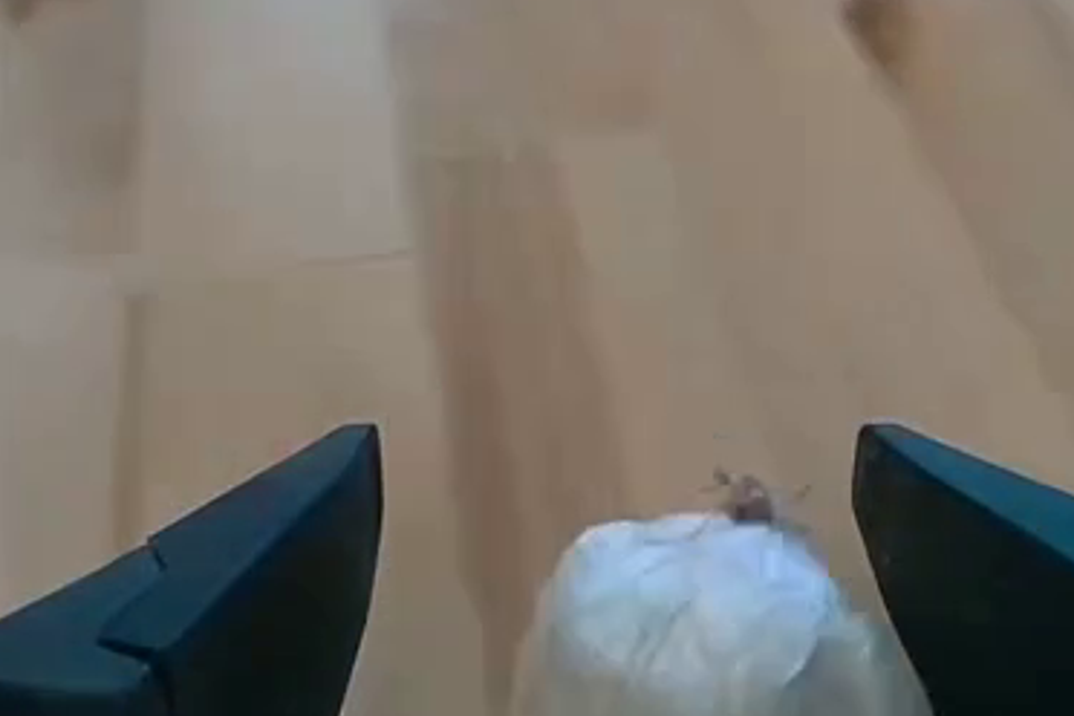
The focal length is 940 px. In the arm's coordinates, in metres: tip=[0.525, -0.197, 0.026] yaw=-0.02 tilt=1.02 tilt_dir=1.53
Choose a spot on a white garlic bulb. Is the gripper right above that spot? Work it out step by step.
White garlic bulb: pixel (703, 688)
Spot straight below the gripper: (606, 557)
Error right in the picture: about 0.004 m
Error up in the picture: about -0.028 m
Picture right, in the arm's axes = (cos(yaw), sin(yaw)) = (cos(-0.02), sin(-0.02)) = (1.000, -0.020)
Picture up, in the arm's axes = (-sin(yaw), cos(yaw)) = (0.020, 1.000)
Move = error right * picture right + error up * picture up = 0.004 * (1.000, -0.020) + (-0.028) * (0.020, 1.000) = (0.003, -0.028) m
Target = tip + move = (0.525, -0.197) + (0.003, -0.028) = (0.528, -0.225) m
Distance to move = sqrt(0.003^2 + (-0.028)^2) = 0.028 m
Lined up (within 0.02 m)? 0.028 >= 0.02, so no
